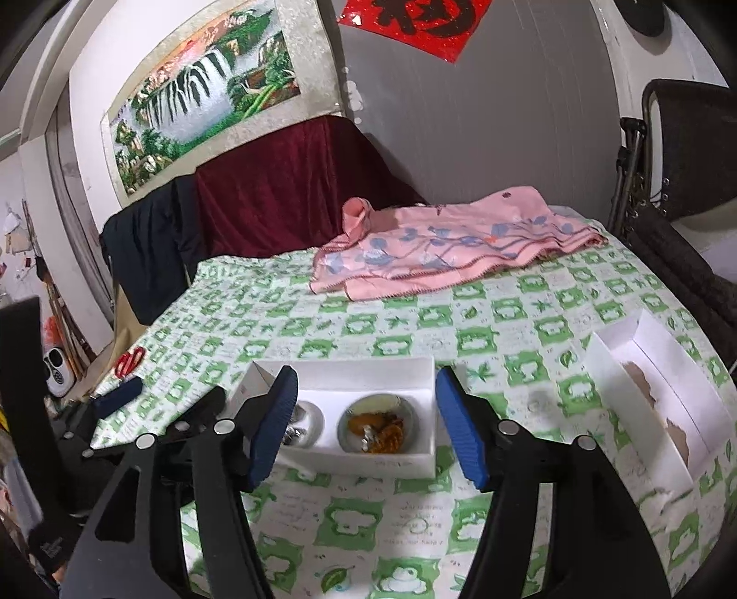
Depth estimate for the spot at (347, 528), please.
0.156 metres
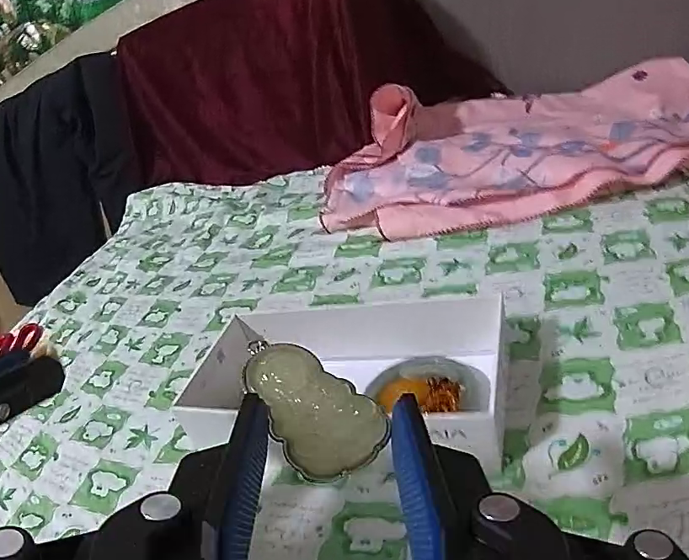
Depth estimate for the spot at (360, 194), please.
0.553 metres
